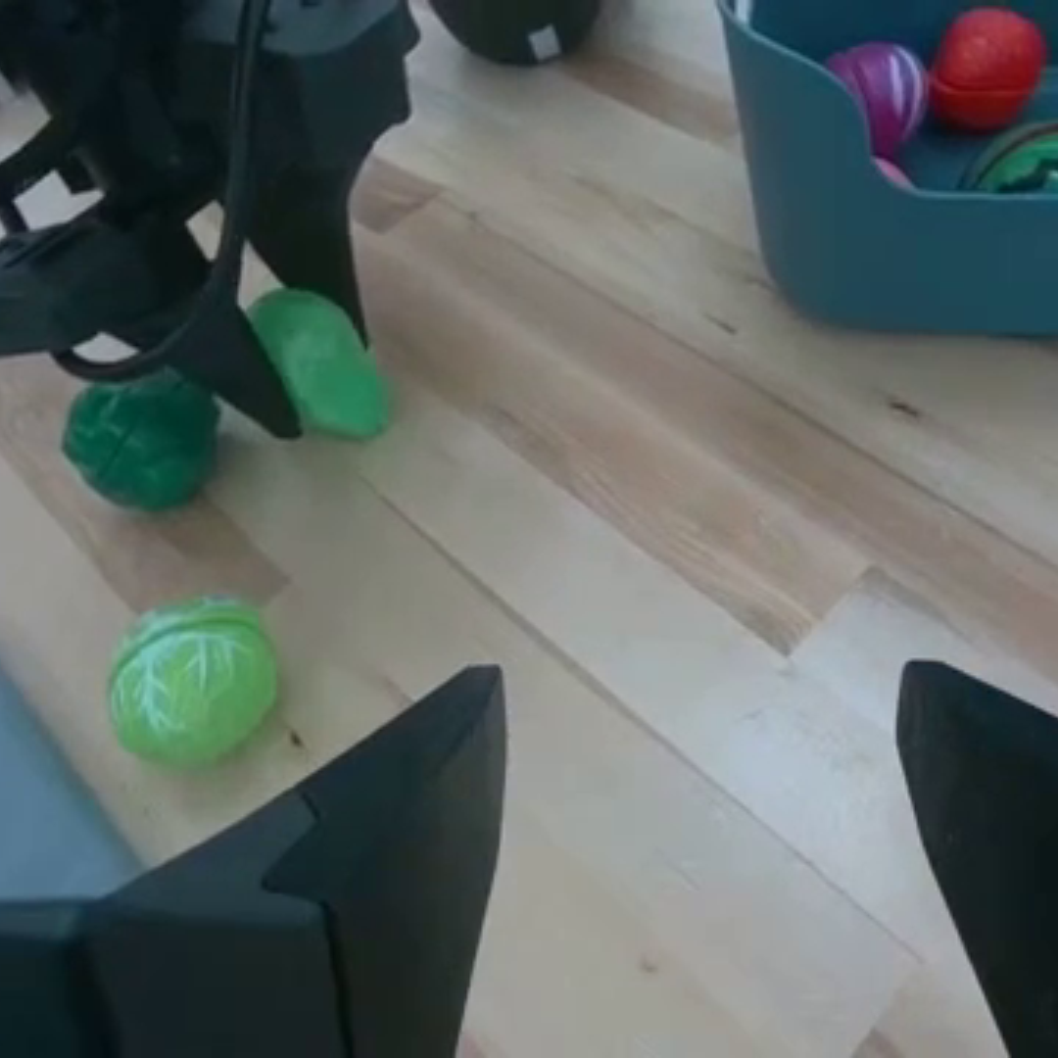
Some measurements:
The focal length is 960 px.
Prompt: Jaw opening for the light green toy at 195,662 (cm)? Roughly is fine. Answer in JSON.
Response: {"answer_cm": 5}

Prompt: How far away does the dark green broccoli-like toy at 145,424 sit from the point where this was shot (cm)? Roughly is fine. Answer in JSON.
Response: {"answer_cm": 33}

